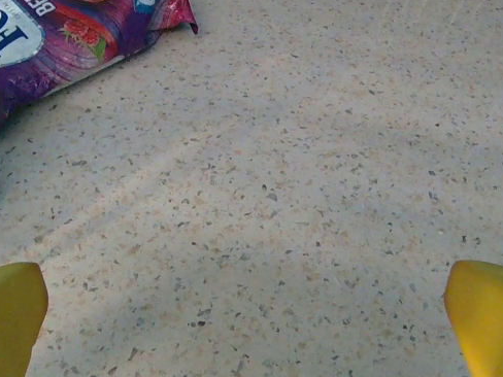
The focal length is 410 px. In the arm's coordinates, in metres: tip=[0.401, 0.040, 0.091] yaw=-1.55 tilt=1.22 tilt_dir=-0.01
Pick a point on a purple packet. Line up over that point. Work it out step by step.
Purple packet: at (27, 32)
Going straight down, the gripper lands at: (227, 371)
Gap right in the image ≈ -0.120 m
Gap up in the image ≈ 0.162 m
Image right, in the arm's axes = (cos(yaw), sin(yaw)) = (cos(-1.55), sin(-1.55)) = (0.021, -1.000)
Image up, in the arm's axes = (-sin(yaw), cos(yaw)) = (1.000, 0.021)
Move = gap right * image right + gap up * image up = -0.120 * (0.021, -1.000) + 0.162 * (1.000, 0.021) = (0.159, 0.123) m
New position = tip + move = (0.401, 0.040) + (0.159, 0.123) = (0.560, 0.163) m
Length of the move = sqrt(0.159^2 + 0.123^2) = 0.201 m
Lined up before the move (within 0.02 m)? 0.201 >= 0.02, so no
